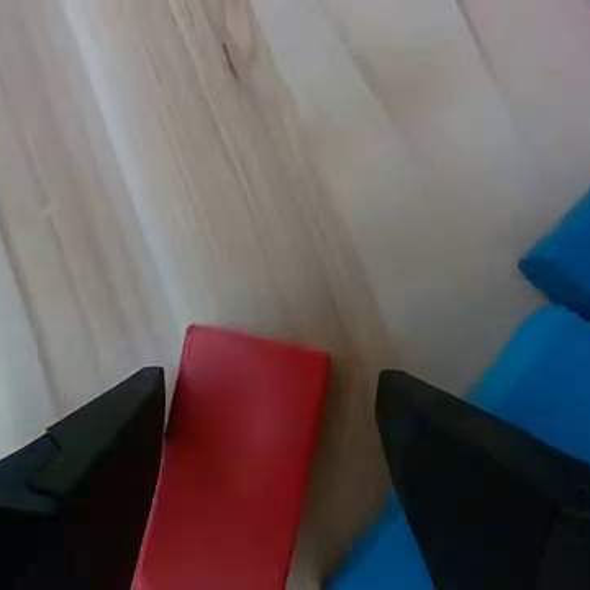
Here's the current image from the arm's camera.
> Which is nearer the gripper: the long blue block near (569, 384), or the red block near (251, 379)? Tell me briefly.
The closer one is the red block.
